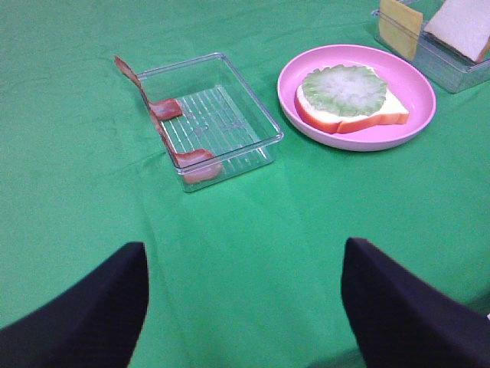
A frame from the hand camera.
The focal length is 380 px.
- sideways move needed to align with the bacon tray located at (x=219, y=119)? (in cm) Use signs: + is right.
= -2.8
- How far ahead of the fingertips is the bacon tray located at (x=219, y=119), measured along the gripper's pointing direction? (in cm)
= 41.3
